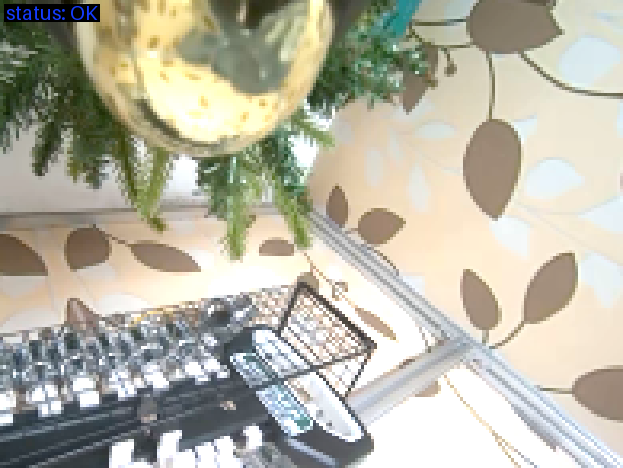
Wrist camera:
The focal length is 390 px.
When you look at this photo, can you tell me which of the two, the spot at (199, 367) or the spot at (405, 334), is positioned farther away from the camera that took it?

spot at (405, 334)

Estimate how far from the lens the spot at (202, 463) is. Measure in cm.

20.8

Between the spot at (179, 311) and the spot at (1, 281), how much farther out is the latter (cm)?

11.2

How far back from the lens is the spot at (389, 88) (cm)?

17.0

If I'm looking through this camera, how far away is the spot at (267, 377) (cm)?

29.5

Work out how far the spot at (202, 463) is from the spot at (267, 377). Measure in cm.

9.2

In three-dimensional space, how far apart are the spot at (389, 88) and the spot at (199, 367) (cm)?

20.4

